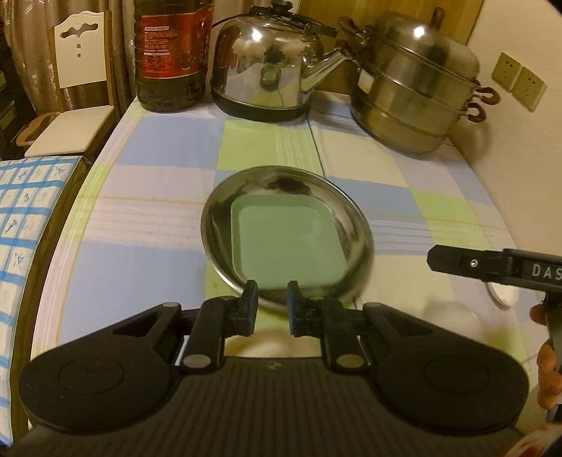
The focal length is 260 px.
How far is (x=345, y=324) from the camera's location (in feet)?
0.27

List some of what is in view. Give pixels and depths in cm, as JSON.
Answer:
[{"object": "steel plate", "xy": [281, 180], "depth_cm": 36.2}]

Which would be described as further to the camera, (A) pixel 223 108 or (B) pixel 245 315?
(A) pixel 223 108

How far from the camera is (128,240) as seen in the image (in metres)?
0.29

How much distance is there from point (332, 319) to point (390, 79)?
49.9 centimetres

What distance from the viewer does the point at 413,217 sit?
0.40 m

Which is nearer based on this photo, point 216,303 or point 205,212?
point 216,303

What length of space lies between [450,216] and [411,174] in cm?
11.9

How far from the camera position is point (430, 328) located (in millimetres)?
70

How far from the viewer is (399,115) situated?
0.46 metres

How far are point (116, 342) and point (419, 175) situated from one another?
0.56m

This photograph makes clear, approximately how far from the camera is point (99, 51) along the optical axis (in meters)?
0.84

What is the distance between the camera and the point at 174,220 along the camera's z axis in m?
0.33

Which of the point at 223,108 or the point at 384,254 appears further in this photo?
the point at 223,108

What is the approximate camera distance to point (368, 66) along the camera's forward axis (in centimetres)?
43.8

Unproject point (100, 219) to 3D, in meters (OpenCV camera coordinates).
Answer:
(-0.238, -0.005, 0.302)

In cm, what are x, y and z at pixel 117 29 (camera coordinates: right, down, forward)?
(-82.4, -101.3, 89.6)

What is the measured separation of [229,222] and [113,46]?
1304mm
